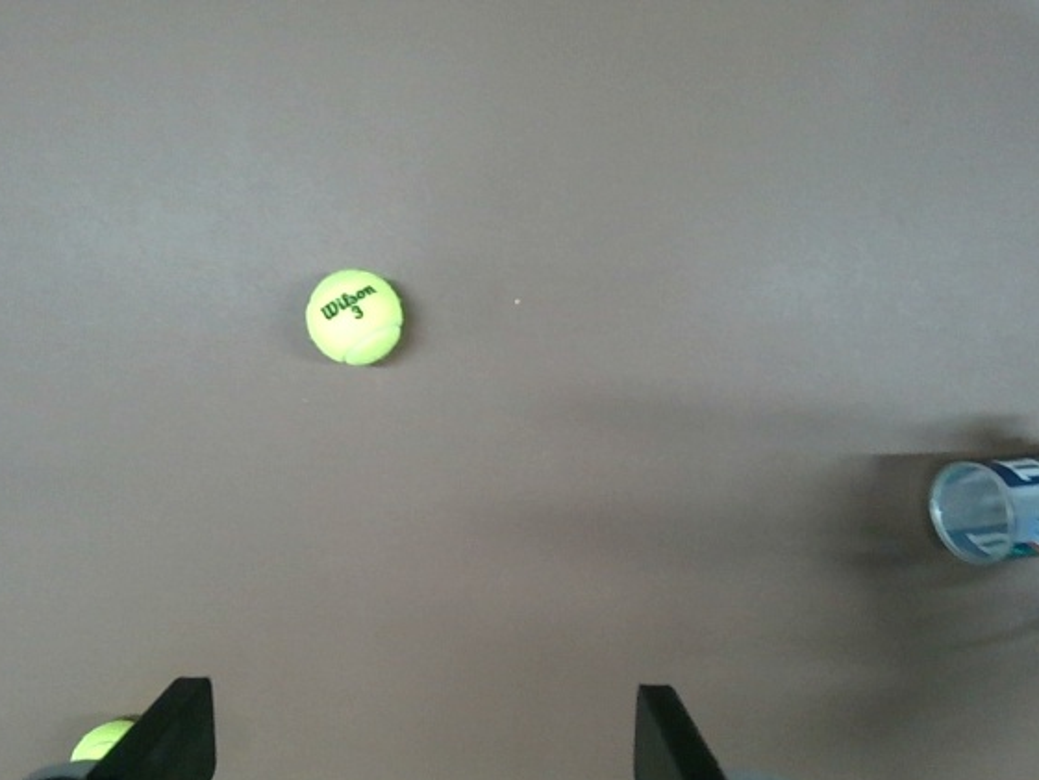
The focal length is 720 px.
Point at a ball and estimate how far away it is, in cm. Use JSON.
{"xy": [356, 310], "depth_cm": 50.0}
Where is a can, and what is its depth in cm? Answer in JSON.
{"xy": [993, 508], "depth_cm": 54.0}
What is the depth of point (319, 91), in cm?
53.1
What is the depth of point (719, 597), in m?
0.607
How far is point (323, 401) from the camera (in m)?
0.572
